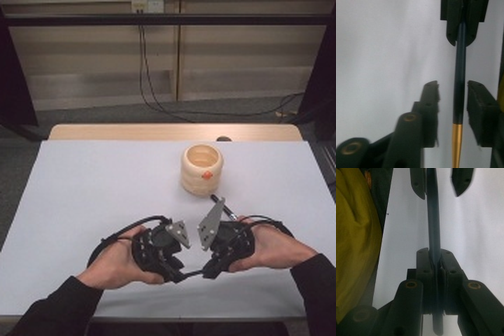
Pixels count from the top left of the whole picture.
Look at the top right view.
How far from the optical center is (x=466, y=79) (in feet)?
0.566

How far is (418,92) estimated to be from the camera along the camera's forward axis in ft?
0.549

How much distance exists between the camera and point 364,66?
0.171m

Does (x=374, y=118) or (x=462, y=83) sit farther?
(x=374, y=118)

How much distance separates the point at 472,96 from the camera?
0.091 metres

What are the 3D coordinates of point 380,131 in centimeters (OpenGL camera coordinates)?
(-3.9, -4.7, -15.8)

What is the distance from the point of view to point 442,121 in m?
0.162

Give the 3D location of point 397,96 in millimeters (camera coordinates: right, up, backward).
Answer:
(-24, -14, -166)

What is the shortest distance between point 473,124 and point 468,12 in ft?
0.250

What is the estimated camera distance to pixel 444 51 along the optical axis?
179mm

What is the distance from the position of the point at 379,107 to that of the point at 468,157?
0.351 feet

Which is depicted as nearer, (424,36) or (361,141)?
(361,141)

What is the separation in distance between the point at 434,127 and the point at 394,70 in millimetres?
108

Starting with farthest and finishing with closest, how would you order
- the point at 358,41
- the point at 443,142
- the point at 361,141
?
the point at 358,41
the point at 443,142
the point at 361,141

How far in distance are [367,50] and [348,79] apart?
37 millimetres

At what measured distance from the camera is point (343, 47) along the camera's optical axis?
0.175m

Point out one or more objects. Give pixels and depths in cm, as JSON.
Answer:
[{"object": "pen", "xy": [459, 70], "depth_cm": 9.2}]

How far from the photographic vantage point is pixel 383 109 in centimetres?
16.2
